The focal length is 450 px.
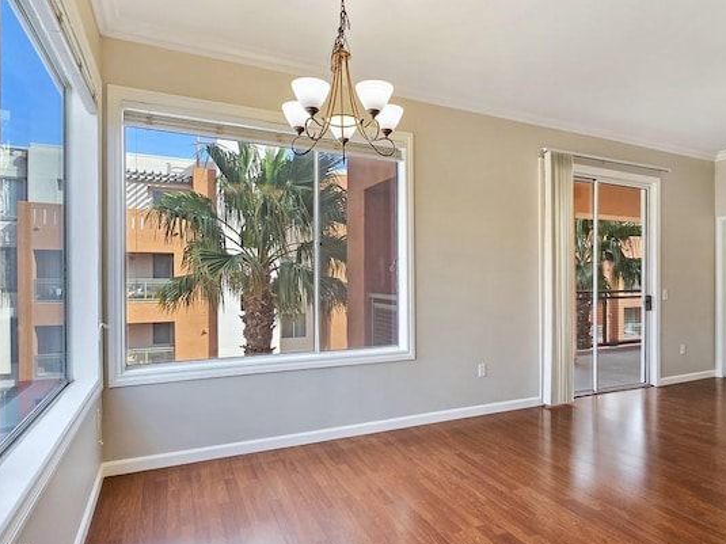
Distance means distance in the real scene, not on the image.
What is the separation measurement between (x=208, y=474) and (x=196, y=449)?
26cm

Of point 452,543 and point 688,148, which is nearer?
point 452,543

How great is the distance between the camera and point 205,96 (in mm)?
3295

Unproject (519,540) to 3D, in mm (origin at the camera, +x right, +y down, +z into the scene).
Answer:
(768, 1322, 2180)

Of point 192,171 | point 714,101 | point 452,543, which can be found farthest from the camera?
point 714,101

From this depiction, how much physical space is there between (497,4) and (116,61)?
244cm

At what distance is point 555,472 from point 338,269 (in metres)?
2.19

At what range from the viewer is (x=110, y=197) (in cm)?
302

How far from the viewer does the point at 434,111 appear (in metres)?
4.03

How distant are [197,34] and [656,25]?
2.96 meters

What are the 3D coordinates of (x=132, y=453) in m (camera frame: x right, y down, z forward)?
(-1.53, 1.21, 3.08)

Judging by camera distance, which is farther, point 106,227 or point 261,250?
point 261,250

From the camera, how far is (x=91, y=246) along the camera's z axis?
278 cm

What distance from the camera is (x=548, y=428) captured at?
3.79 meters

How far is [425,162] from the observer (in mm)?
3986

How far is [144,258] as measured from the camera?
10.6 feet

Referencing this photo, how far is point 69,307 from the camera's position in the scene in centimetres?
269

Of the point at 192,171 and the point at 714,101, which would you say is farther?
the point at 714,101

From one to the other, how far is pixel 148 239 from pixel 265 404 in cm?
145

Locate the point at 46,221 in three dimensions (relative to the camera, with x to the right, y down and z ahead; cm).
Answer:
(-157, -25, 235)

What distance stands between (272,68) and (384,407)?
2.84 metres

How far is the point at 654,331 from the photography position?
522 cm

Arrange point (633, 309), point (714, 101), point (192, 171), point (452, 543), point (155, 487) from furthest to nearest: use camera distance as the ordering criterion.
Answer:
point (633, 309)
point (714, 101)
point (192, 171)
point (155, 487)
point (452, 543)
